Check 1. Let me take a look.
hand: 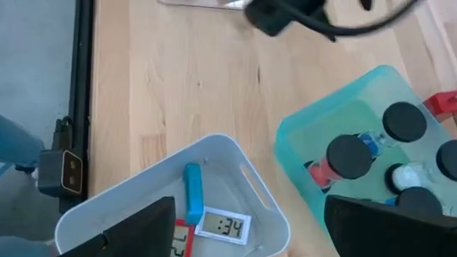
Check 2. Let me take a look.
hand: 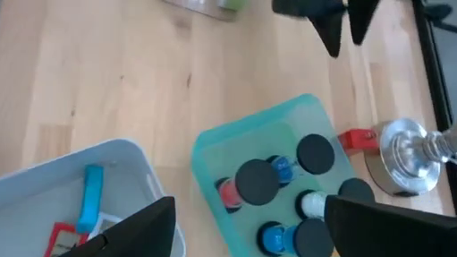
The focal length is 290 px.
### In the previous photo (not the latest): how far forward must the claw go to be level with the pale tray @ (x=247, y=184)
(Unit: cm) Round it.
21 cm.

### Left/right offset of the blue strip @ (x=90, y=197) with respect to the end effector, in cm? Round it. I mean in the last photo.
15 cm left.

